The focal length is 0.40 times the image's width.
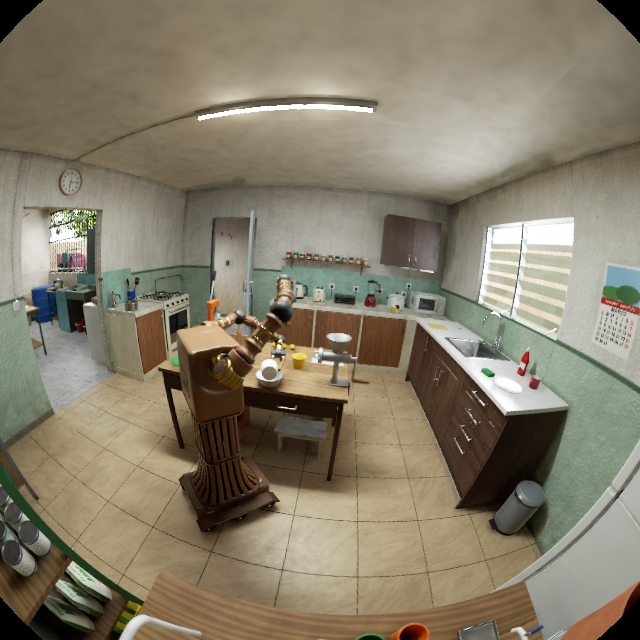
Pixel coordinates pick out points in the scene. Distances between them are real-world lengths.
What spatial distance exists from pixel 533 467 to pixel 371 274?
3.226 m

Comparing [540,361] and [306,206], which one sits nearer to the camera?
[540,361]

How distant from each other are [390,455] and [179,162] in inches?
146.64

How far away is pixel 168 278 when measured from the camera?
3.655 m

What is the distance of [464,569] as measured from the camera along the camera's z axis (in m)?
0.817

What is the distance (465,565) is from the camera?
84.4cm

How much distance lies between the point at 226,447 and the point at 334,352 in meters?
0.819

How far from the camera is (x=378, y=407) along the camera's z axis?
267.3cm

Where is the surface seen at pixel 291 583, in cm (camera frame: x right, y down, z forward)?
(-15.2, 140.6, 83.2)

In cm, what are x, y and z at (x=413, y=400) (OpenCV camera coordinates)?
(112.8, 97.1, 283.3)

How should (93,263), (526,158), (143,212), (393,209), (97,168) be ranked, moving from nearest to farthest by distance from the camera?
(526,158)
(97,168)
(93,263)
(143,212)
(393,209)

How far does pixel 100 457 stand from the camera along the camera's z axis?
131.9cm

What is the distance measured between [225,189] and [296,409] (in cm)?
369.0

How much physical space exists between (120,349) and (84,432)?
122.9cm

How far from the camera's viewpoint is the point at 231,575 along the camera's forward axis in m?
0.819

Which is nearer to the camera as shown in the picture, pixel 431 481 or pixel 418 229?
pixel 431 481

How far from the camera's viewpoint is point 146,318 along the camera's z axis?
2523mm

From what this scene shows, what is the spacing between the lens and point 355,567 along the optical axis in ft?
3.120

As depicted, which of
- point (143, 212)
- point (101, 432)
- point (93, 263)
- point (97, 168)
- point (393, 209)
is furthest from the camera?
point (393, 209)

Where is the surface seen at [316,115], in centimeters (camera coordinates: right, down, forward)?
(-2.5, -144.0, 139.4)

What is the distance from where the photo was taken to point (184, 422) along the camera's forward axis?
6.735 feet

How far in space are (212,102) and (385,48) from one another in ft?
3.732

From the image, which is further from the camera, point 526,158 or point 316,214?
point 316,214
